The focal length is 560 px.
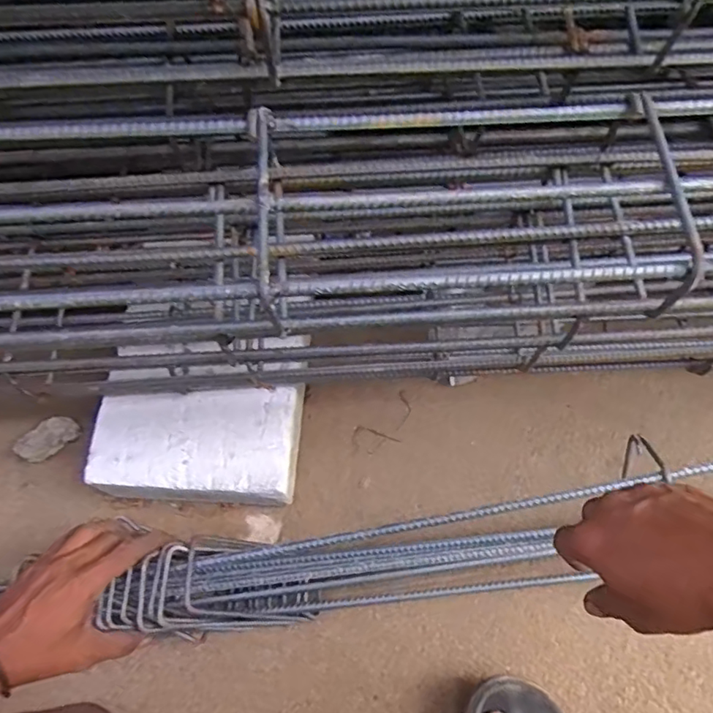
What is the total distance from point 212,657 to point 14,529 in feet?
0.90

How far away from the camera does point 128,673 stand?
55.3cm

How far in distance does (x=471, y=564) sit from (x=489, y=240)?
12.90 inches

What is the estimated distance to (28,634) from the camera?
413mm

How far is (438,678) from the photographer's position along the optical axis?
0.55 m

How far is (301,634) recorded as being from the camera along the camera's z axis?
0.57 metres

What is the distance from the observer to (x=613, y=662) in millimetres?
543

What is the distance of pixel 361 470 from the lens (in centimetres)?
63.4

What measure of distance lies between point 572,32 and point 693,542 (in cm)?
36.5

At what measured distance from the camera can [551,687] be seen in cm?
53.9

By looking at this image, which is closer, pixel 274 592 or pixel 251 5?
pixel 251 5

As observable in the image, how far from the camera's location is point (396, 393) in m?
0.67

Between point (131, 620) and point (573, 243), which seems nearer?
point (573, 243)

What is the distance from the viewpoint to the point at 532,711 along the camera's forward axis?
1.636 ft

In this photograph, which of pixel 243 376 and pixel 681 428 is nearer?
pixel 243 376

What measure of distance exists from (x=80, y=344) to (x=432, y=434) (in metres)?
0.39

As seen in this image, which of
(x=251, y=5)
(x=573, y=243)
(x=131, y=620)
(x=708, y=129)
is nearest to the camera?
(x=251, y=5)

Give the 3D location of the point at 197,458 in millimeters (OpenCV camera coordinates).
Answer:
(-159, 103, 568)

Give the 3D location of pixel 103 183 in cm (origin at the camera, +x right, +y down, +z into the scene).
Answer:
(-19.0, -12.9, 43.3)

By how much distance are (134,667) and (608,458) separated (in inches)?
21.48

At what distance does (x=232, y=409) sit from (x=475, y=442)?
0.906 ft

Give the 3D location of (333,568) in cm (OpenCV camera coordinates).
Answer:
(-2.3, 21.3, 55.9)

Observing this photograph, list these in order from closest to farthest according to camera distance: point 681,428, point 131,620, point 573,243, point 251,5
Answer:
1. point 251,5
2. point 573,243
3. point 131,620
4. point 681,428
